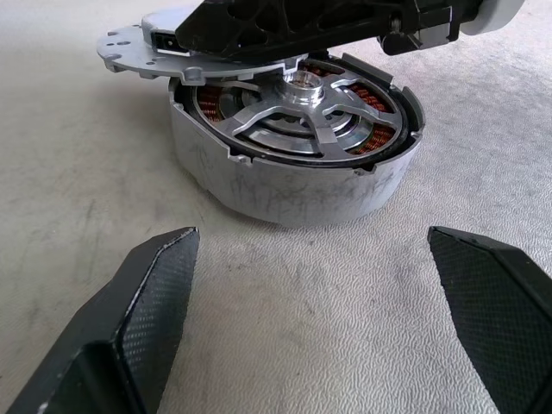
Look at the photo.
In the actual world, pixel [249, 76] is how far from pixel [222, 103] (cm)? 1.2
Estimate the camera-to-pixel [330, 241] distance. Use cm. 10.5
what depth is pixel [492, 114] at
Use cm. 17.0
